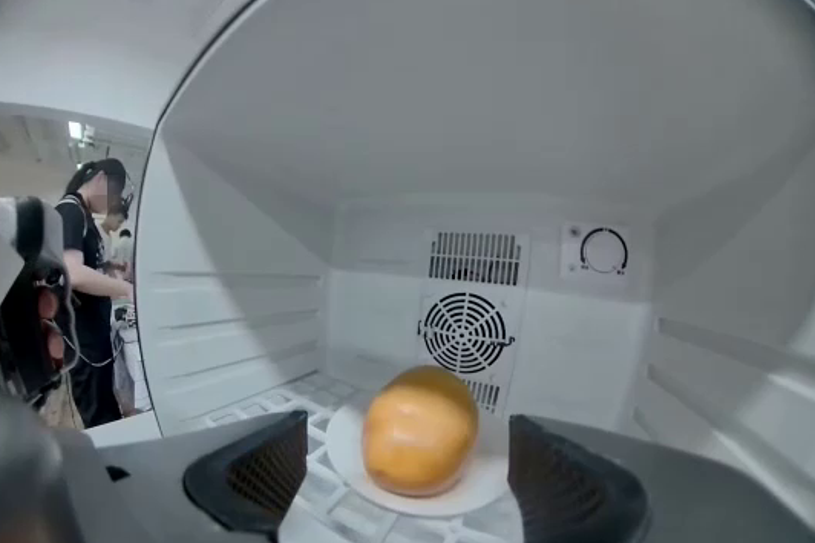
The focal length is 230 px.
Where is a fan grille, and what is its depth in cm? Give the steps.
Location: (474, 329)
Edge pixels: (435, 303), (494, 363)
Span in pixels = sqrt((494 - 435)^2 + (363 - 303)^2) = 84 px
True span: about 8.8 cm
Depth = focal length * true span / span in pixels = 230 * 8.8 / 84 = 24.1 cm
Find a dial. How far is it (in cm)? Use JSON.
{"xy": [604, 249], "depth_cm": 17.4}
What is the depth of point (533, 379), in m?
0.21
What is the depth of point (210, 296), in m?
0.17
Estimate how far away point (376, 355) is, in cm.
27.6
